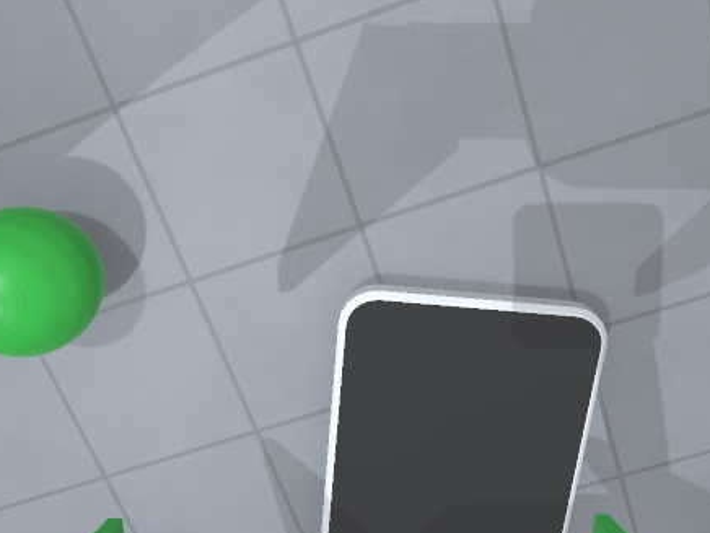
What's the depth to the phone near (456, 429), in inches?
Looks like 7 in.

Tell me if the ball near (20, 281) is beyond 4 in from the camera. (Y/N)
Y

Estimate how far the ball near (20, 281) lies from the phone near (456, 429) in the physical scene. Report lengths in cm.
Close to 11 cm.

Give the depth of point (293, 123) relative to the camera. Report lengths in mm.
Around 174 mm.

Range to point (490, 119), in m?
It's 0.17 m away.

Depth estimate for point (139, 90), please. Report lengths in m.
The depth is 0.17 m.

